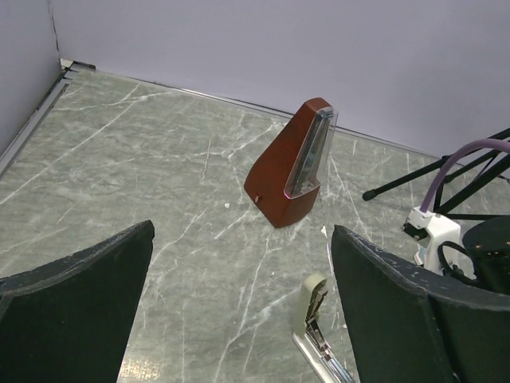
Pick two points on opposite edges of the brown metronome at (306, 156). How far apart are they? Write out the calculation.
Physical size ≈ 18.8 cm
Edges: (262, 211), (336, 121)
Size in the image = √((336 - 262)² + (211 - 121)²) = 117 px
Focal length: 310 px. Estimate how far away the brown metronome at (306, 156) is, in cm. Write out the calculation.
Depth = focal length · physical size / size in the image = 310 · 18.8 / 117 = 49.8 cm
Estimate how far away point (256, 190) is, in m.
0.53
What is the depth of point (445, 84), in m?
0.69
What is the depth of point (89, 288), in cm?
9.3
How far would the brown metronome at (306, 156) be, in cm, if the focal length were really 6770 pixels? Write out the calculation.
Depth = focal length · physical size / size in the image = 6770 · 18.8 / 117 = 1087.8 cm
